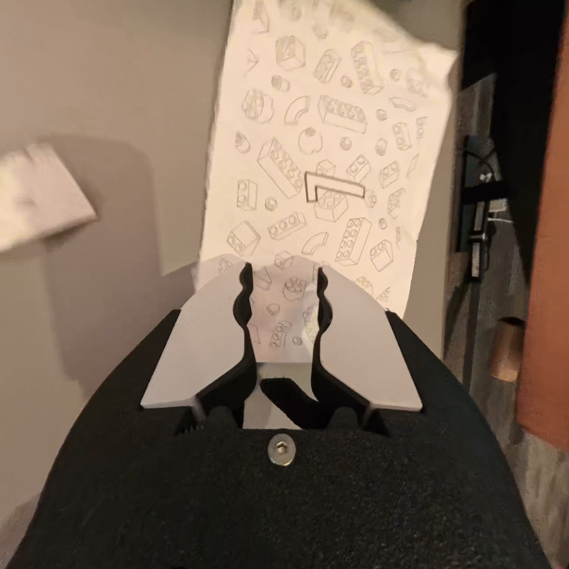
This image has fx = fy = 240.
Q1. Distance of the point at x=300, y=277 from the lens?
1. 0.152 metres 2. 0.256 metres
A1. 1

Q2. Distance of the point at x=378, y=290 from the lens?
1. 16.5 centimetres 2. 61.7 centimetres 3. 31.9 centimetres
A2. 1

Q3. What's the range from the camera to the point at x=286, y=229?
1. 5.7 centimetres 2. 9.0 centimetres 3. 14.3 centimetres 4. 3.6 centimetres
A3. 3

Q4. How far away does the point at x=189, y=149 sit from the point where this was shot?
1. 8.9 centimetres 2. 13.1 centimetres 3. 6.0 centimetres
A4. 2

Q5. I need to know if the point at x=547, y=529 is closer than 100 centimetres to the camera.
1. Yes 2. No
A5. 2

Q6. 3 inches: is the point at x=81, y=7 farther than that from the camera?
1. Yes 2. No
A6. 1

